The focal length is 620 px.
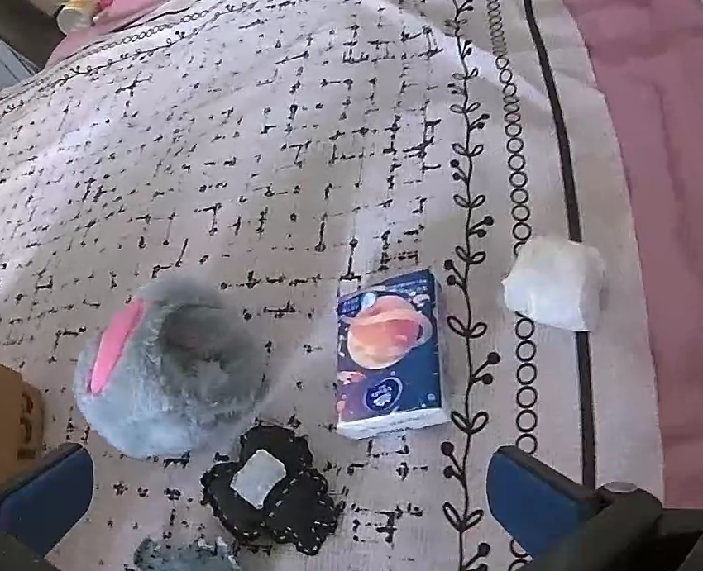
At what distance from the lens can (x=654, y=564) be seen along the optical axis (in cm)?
7.6

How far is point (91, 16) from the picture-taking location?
852 mm

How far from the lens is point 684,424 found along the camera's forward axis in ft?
0.729

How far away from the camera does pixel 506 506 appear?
0.385ft

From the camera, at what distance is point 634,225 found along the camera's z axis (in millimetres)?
286

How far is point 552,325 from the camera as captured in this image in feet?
0.878

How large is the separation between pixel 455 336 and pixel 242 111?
26.1 cm

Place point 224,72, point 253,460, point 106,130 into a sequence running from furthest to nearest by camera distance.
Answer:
point 106,130 > point 224,72 > point 253,460

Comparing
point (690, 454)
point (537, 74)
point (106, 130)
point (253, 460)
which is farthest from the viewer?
point (106, 130)

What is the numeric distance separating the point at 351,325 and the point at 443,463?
7.9cm

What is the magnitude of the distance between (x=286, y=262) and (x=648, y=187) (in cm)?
20.5

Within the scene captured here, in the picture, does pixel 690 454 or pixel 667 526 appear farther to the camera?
pixel 690 454

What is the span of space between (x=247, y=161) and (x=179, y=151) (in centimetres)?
7.9

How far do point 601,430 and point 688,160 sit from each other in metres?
0.142

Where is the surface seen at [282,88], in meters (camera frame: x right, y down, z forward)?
(-0.050, -0.149, 0.449)

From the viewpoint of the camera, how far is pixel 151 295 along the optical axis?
0.918 ft

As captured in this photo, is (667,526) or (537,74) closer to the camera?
(667,526)

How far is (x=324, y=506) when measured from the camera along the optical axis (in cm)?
26.3

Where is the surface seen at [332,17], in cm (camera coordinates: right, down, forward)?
(-1.2, -22.5, 48.6)

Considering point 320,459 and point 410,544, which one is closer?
point 410,544

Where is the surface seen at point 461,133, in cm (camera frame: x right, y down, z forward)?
(6.7, -9.1, 36.0)

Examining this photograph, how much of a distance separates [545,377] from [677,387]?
6.2cm

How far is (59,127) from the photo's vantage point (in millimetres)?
603
